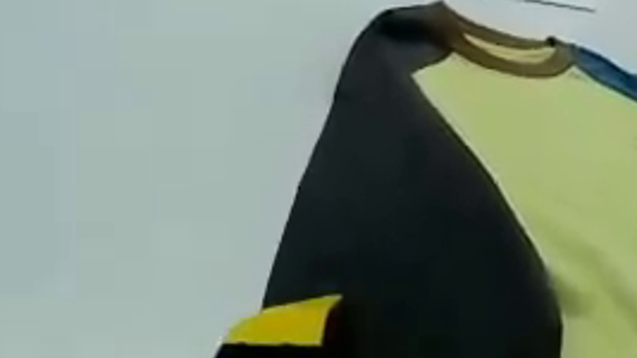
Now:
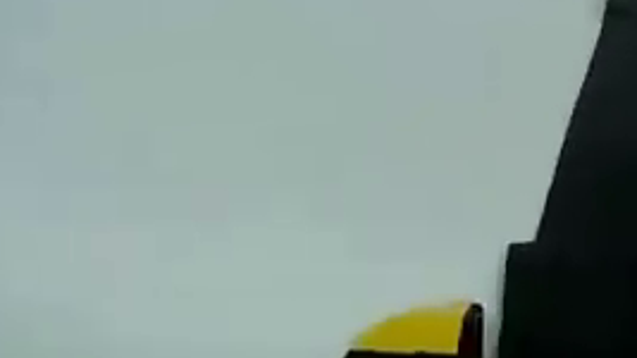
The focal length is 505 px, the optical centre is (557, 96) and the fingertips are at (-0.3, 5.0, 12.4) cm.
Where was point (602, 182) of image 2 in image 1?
[314, 266]
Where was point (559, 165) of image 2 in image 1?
[278, 256]
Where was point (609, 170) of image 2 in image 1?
[320, 255]
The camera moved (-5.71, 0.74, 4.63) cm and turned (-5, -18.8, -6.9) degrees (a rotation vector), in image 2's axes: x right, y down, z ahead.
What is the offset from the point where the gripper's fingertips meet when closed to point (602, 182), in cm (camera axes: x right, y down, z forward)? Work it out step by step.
Match in image 1: (314, 266)
Lens distortion: too large to triangulate
Estimated depth ≈ 16.6 cm
Right of the camera = (x - centre x) * depth / focal length = (602 - 557) * 16.6 / 505 = 1.5 cm
Down from the camera = (y - centre y) * depth / focal length = (182 - 96) * 16.6 / 505 = 2.8 cm
Offset = (right, down, depth) - fingertips = (1.5, 2.8, 16.6) - (-0.3, 5.0, 12.4) = (1.8, -2.2, 4.2) cm
Between the fingers? no
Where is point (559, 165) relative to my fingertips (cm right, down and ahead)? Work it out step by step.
Match in image 1: (278, 256)
Lens distortion: too large to triangulate
Estimated depth ≈ 17.4 cm
Right of the camera = (x - centre x) * depth / focal length = (559 - 557) * 17.4 / 505 = 0.1 cm
Down from the camera = (y - centre y) * depth / focal length = (165 - 96) * 17.4 / 505 = 2.4 cm
Offset = (right, down, depth) - fingertips = (0.1, 2.4, 17.4) - (-0.3, 5.0, 12.4) = (0.4, -2.6, 5.0) cm
Between the fingers? no
